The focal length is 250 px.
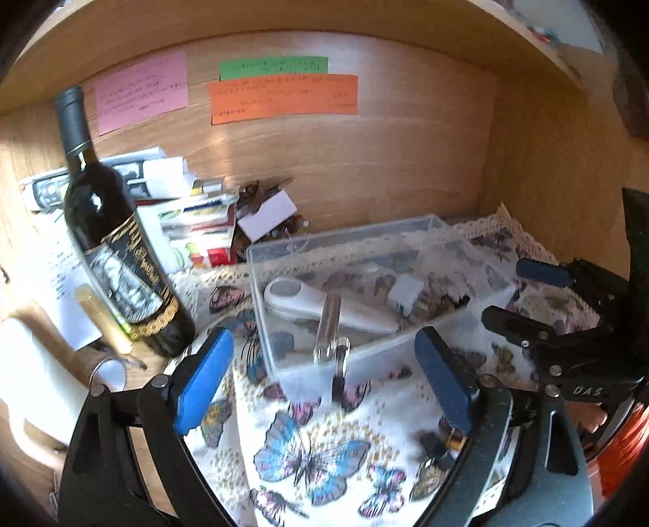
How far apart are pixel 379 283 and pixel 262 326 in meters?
0.189

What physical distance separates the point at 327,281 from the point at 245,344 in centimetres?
13.6

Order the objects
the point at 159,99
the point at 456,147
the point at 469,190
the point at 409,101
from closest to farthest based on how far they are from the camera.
the point at 159,99, the point at 409,101, the point at 456,147, the point at 469,190

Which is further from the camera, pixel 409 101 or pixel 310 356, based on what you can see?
pixel 409 101

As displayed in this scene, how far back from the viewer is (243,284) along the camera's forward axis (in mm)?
290

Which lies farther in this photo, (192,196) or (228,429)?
(192,196)

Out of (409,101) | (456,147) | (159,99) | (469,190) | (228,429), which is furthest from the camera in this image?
(469,190)

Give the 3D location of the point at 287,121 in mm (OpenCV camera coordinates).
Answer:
(-52, -194, 300)

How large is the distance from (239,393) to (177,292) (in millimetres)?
141

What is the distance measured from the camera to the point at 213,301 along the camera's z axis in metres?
0.279

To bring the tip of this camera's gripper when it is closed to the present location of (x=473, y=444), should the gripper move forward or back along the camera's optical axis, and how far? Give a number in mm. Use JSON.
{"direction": "back", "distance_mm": 87}

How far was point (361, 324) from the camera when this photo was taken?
245 mm

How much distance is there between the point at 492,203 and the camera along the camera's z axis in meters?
0.439

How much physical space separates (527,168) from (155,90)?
0.610 m

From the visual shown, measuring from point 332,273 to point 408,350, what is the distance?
163 millimetres

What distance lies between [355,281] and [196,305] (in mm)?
208

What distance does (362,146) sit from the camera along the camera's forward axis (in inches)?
13.91

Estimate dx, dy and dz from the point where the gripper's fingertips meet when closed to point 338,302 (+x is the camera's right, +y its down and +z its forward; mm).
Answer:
(13, 4, 105)

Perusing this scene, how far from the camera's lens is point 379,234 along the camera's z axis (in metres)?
0.319

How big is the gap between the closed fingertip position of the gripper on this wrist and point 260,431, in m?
0.130

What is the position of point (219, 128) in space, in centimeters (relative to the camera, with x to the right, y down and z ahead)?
(-14.1, -17.9, 27.6)

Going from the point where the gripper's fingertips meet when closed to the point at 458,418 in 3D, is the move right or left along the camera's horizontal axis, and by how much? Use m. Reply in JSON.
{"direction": "right", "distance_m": 0.044}

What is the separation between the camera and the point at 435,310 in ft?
0.921

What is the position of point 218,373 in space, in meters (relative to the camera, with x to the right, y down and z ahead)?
(-0.046, 0.047, 0.092)

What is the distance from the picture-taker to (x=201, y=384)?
76 millimetres

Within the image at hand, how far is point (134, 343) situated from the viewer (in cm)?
23.8

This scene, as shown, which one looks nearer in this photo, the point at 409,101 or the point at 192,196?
the point at 192,196
